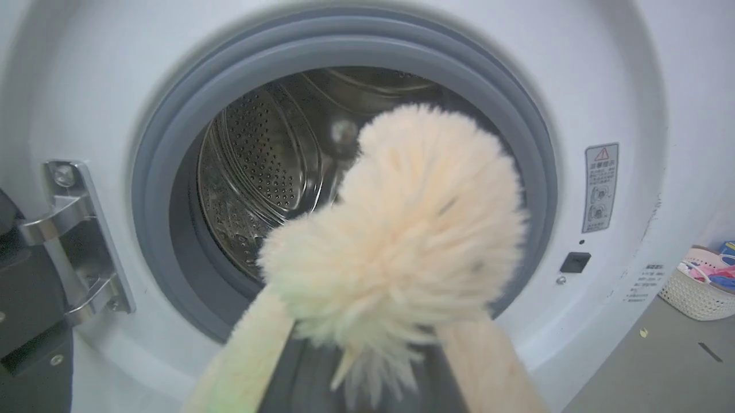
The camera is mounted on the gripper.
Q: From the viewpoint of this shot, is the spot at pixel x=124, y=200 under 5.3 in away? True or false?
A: false
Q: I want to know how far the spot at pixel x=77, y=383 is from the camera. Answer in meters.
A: 0.266 m
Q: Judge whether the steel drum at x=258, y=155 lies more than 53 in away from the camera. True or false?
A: false
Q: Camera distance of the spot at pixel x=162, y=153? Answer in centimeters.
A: 18.5 cm
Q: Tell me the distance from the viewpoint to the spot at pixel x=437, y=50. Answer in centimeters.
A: 16.6 cm
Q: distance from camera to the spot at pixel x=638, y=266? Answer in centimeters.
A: 23.5 cm
